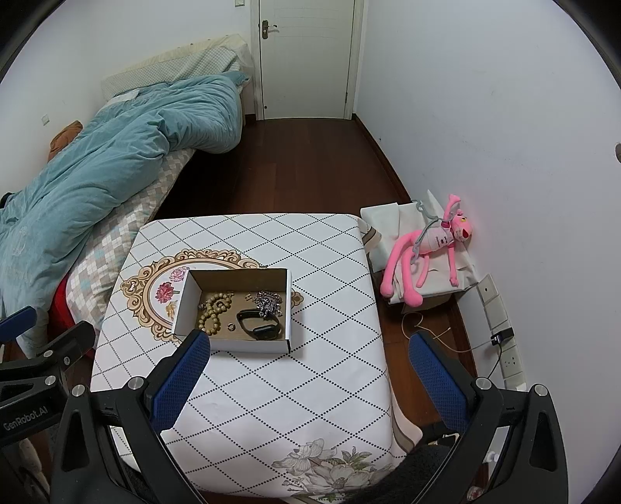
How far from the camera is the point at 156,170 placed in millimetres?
624

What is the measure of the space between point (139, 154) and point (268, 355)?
25.78 inches

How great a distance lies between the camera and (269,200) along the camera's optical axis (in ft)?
4.163

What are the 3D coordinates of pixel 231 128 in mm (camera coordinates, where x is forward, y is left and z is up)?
(1163, 440, 773)

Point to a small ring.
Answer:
[231,327]

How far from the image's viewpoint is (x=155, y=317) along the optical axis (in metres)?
0.390

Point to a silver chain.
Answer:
(267,301)

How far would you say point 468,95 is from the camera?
54.7 cm

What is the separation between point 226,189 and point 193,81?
890 millimetres

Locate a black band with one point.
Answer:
[259, 327]

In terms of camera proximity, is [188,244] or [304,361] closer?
[304,361]

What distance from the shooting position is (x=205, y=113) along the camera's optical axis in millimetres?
929

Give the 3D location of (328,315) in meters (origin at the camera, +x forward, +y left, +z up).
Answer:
(0.413, -0.034, -0.090)

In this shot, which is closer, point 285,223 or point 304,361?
point 304,361

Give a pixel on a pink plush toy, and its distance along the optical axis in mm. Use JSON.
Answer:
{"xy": [431, 248], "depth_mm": 786}

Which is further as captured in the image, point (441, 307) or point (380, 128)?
point (380, 128)

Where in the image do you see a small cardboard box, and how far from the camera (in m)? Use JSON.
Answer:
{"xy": [183, 306], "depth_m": 0.345}

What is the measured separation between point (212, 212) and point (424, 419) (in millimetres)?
1375

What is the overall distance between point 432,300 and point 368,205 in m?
0.678

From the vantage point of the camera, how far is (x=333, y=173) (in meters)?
1.447

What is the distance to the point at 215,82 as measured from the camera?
1.154 m

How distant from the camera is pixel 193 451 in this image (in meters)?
0.256

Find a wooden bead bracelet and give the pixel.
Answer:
[212, 308]
